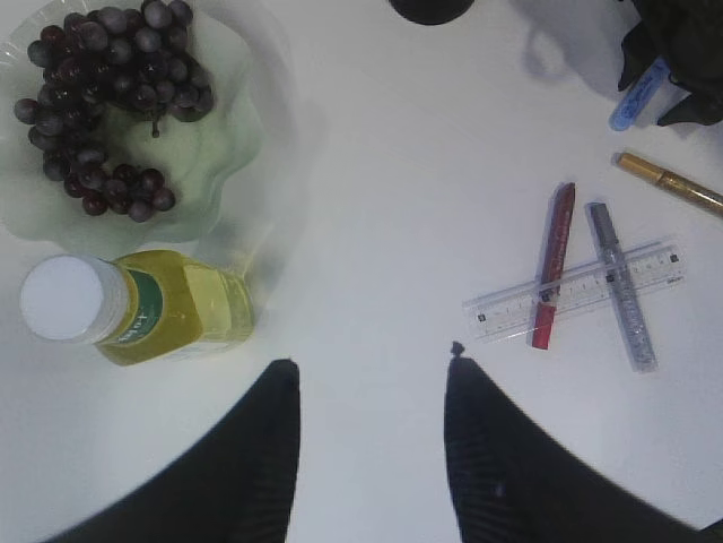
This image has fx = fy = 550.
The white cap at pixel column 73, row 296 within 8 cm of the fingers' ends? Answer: No.
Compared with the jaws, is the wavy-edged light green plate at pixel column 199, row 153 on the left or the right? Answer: Left.
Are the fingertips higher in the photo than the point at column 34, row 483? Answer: Yes.
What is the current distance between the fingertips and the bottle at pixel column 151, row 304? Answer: 20.0 cm.
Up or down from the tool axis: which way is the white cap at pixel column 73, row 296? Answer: Down.
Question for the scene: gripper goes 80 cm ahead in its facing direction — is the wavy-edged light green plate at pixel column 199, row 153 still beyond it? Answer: No.
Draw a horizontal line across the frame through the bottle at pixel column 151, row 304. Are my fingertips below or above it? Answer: Below.
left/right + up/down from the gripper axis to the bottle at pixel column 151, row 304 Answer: Left: 11.2 cm, down: 5.5 cm.
